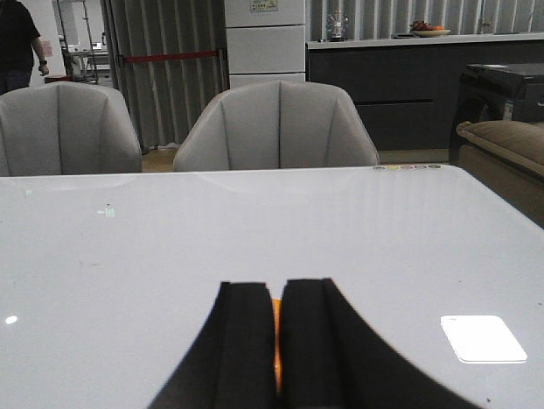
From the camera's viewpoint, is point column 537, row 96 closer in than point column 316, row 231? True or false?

False

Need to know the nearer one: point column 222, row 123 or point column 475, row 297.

Point column 475, row 297

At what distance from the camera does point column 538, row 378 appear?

Around 0.359 m

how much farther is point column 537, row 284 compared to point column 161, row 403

Around 0.411 m

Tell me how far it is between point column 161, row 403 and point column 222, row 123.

Around 1.011 m

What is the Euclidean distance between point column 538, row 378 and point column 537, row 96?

Around 1.667 m

